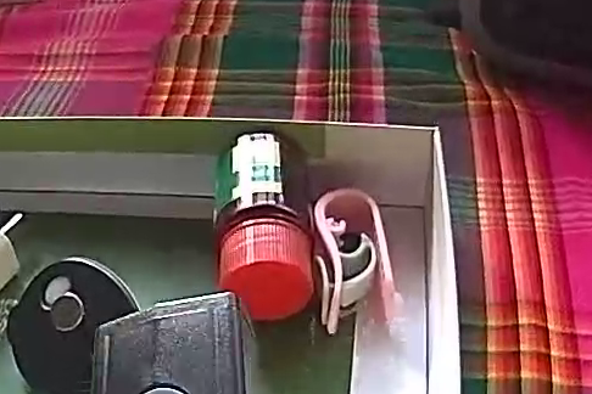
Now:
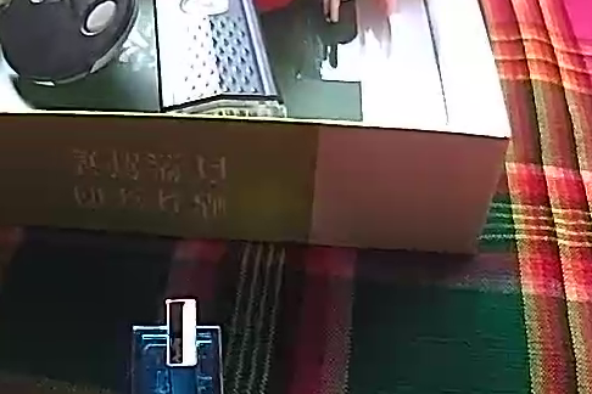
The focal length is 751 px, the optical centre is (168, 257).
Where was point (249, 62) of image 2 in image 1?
out of view
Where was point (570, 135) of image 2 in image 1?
out of view
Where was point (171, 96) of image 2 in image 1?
out of view
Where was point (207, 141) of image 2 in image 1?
out of view
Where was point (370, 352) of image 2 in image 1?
out of view
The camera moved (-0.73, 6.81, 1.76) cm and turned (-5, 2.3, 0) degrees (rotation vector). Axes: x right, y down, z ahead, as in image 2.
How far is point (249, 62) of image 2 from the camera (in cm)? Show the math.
Match in image 1: out of view, so can't triangulate
Depth by eye ≈ 16.7 cm
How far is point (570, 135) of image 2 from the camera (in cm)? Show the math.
Match in image 1: out of view, so can't triangulate
Depth by eye ≈ 17.7 cm
